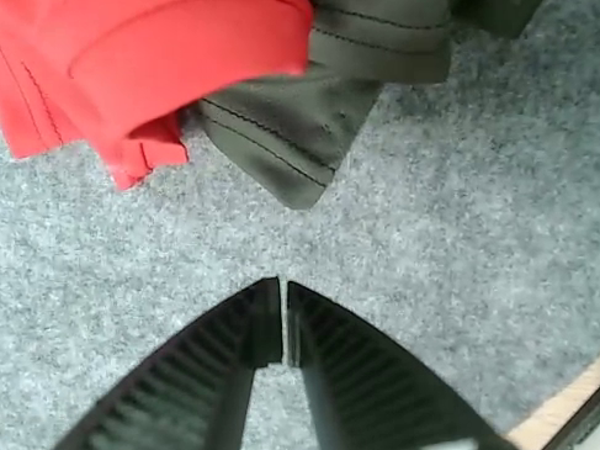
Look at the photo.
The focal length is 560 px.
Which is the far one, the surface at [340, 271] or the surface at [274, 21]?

the surface at [340, 271]

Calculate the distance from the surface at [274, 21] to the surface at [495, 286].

approx. 4.6 in

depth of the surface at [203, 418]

approx. 3.5 in

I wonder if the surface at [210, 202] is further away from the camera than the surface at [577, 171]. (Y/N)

Y

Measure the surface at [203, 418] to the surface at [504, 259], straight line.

approx. 4.9 in

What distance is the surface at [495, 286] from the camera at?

approx. 7.3 in

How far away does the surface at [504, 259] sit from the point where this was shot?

approx. 7.1 in

